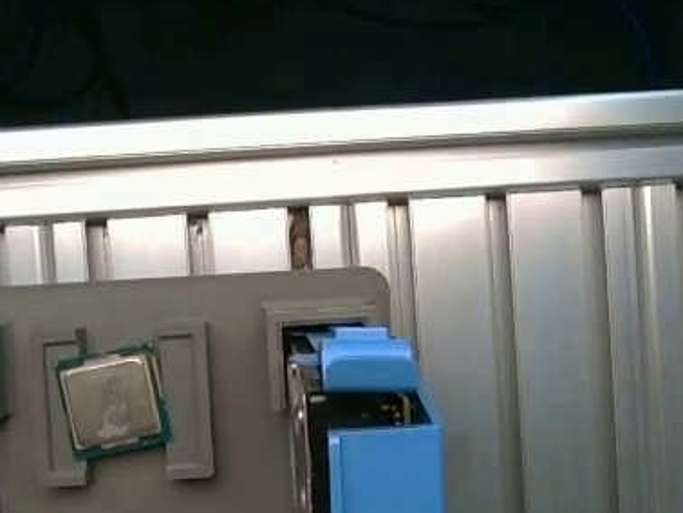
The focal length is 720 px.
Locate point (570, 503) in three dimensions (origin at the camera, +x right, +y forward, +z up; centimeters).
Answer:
(9.4, 28.8, -10.1)

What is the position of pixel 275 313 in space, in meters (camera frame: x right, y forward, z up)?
(-0.024, 0.255, -0.021)

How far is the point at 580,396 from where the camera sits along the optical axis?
11.43 inches

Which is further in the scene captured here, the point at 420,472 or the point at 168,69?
the point at 168,69

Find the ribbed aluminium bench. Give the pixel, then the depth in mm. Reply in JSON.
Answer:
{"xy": [658, 403], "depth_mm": 292}

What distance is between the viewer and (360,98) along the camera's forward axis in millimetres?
1107

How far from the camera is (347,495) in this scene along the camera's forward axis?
0.124 metres

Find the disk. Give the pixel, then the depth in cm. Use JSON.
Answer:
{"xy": [378, 492], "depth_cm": 12.4}

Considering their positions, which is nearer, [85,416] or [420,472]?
[420,472]

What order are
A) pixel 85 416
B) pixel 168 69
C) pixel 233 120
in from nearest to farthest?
pixel 85 416
pixel 233 120
pixel 168 69

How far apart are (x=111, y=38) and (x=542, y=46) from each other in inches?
25.88

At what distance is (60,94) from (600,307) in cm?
98.8

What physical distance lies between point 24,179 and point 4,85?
917mm

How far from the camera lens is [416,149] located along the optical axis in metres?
0.291

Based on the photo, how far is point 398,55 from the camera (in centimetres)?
110.8

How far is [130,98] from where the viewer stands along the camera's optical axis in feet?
3.569

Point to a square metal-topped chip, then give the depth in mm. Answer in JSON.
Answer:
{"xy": [111, 398], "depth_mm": 258}

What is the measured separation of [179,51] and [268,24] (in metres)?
0.139

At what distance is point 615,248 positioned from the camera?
0.964ft

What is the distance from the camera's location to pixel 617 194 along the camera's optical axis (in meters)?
0.294
